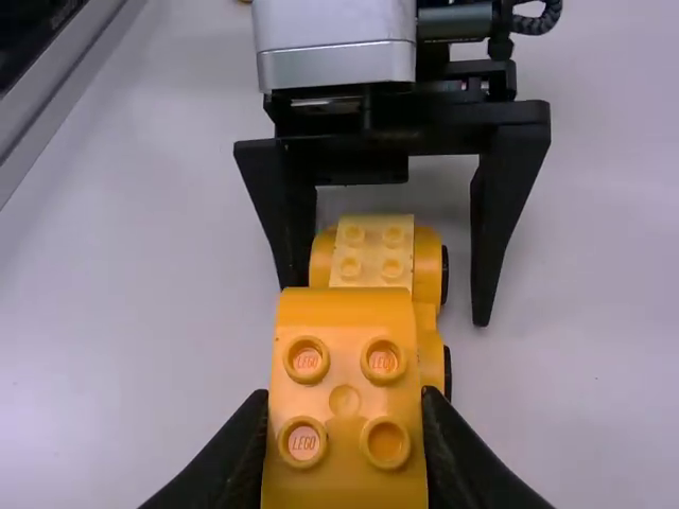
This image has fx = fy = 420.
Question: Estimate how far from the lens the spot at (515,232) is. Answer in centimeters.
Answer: 20.8

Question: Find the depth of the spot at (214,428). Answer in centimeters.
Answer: 17.1

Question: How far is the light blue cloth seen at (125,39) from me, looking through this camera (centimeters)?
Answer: not visible

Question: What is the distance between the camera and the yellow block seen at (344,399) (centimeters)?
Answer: 8.5

